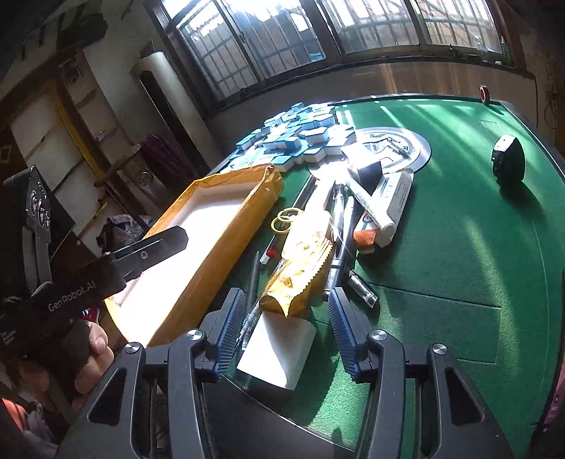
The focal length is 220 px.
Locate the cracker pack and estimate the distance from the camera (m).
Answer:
[300,279], 0.185 m

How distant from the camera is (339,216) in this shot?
0.736 ft

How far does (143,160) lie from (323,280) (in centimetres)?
120.5

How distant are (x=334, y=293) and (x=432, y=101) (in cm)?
68.1

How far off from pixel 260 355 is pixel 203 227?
0.874ft

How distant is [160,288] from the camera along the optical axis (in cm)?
28.9

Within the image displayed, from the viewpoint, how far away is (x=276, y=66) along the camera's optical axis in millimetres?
1375

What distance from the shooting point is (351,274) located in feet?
0.618

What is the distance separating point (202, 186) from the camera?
17.31 inches

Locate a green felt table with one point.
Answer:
(441,247)

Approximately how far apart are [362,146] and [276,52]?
1.694 m

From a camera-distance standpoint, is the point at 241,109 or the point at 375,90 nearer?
the point at 375,90

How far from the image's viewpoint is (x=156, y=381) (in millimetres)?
62

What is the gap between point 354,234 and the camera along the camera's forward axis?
20.8 cm

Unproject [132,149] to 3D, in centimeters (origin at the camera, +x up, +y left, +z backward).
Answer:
(49.7, 84.3, -91.7)

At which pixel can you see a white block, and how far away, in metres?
(279, 350), 0.146 metres

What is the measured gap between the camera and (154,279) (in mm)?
314

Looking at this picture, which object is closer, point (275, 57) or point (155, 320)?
point (155, 320)

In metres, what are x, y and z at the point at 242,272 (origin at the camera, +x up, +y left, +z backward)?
(-0.040, 0.050, -0.261)

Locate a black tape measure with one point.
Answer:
[509, 159]

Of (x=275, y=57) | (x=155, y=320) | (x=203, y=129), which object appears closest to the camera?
(x=155, y=320)
